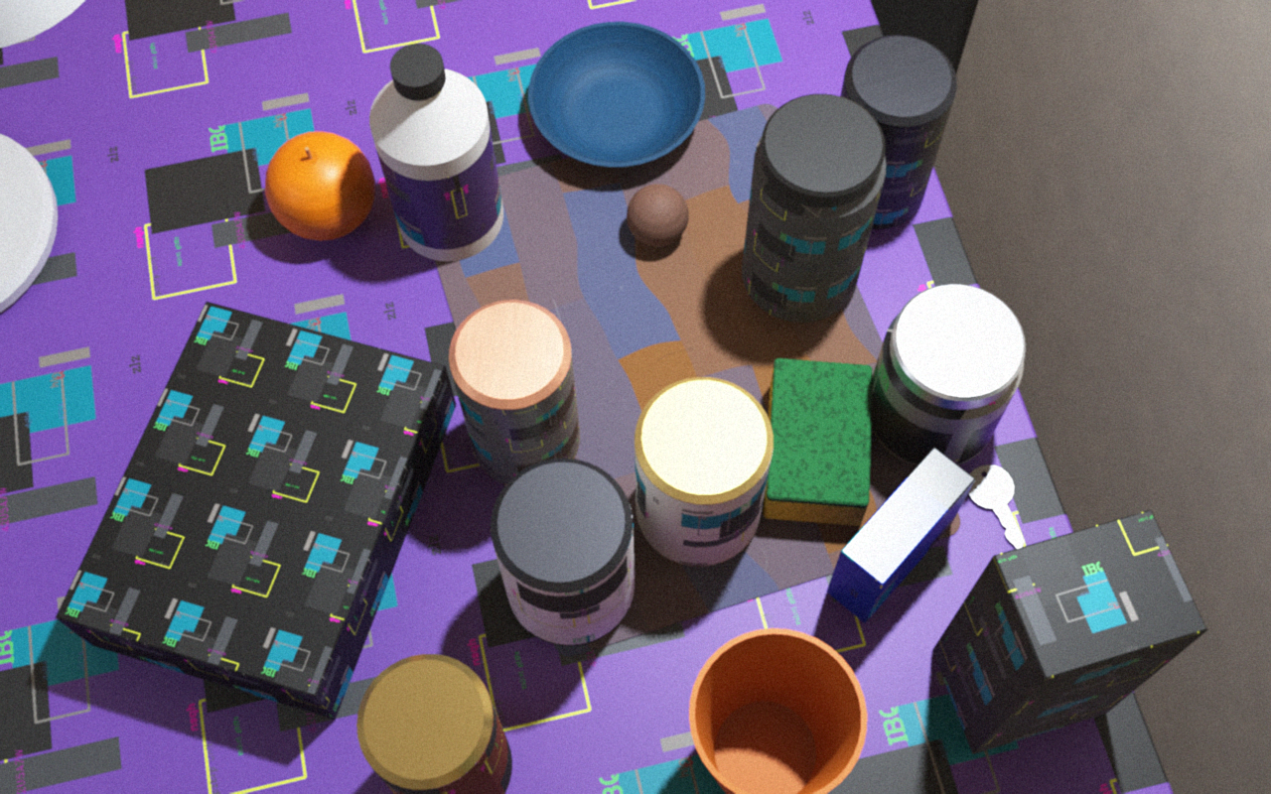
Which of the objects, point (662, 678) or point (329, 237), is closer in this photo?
point (662, 678)

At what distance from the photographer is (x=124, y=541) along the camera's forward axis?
32.54 inches

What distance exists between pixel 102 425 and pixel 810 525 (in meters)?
0.438

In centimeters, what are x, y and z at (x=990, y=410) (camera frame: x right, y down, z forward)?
(19.8, 0.7, 83.0)

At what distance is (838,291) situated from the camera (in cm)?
91.1

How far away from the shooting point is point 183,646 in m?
0.801

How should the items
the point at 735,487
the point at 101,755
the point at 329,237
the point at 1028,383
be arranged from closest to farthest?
the point at 735,487, the point at 101,755, the point at 329,237, the point at 1028,383

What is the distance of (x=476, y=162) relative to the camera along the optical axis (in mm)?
885

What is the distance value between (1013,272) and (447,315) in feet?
3.163

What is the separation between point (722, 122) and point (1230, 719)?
2.676ft

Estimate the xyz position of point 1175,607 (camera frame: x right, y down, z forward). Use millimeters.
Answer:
(250, 98, 690)

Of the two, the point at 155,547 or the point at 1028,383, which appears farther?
the point at 1028,383

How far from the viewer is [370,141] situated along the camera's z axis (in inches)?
39.58

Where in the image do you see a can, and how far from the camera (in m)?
(701,469), 0.783 m

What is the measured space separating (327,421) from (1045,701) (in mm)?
421

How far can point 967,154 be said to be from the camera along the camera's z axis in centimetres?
179.5

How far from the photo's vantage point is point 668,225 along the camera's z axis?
938 mm

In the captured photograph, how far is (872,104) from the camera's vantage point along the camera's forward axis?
0.867 meters
